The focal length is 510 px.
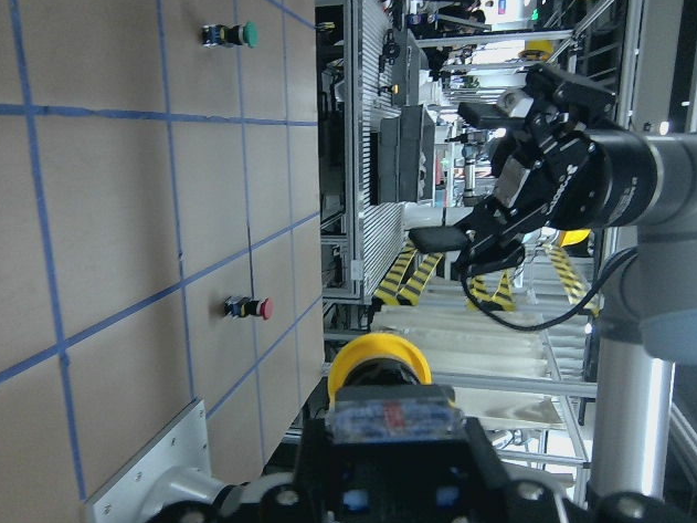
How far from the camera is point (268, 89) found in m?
1.135

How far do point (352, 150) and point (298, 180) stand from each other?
827 mm

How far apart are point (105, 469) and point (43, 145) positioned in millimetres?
435

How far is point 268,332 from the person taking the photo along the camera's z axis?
3.867 feet

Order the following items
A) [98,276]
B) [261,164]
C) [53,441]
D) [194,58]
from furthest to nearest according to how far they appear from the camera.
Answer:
1. [261,164]
2. [194,58]
3. [98,276]
4. [53,441]

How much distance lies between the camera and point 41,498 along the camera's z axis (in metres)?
0.607

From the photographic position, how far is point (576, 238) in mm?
429

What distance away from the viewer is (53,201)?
61.9cm

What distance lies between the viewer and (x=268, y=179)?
1.150 m

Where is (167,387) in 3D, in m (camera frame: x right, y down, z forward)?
(-0.290, 0.202, 0.822)

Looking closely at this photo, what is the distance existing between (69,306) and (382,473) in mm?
626

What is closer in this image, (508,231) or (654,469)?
(508,231)

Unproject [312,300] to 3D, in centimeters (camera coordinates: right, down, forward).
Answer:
(-10.3, 11.0, 144.9)

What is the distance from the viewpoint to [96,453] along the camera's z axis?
68.8 cm

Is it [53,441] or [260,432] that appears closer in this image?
[53,441]

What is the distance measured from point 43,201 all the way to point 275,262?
2.057ft

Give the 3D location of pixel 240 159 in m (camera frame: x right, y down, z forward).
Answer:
(-0.216, -0.203, 1.022)

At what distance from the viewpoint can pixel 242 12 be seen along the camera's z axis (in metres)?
1.003

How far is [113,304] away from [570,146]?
0.616 metres

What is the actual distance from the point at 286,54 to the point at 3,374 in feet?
3.097

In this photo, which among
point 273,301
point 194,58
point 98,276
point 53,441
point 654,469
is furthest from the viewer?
point 273,301

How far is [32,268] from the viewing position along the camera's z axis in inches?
23.33
